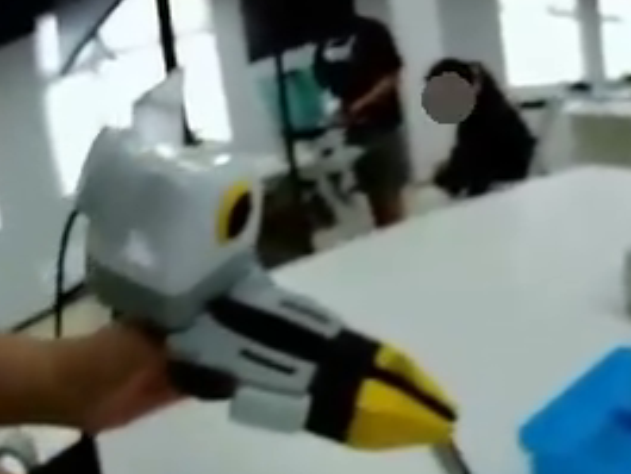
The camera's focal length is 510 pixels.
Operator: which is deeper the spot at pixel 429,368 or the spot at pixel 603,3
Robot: The spot at pixel 603,3.
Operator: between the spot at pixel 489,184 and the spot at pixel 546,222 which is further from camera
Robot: The spot at pixel 489,184.
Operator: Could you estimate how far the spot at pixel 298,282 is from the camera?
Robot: 74.6 centimeters.
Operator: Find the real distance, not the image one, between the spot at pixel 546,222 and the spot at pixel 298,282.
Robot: 40.2 centimeters.
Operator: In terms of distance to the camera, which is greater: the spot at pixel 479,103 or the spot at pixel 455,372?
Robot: The spot at pixel 479,103.
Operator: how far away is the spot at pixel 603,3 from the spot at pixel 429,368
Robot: 538.8 centimeters.
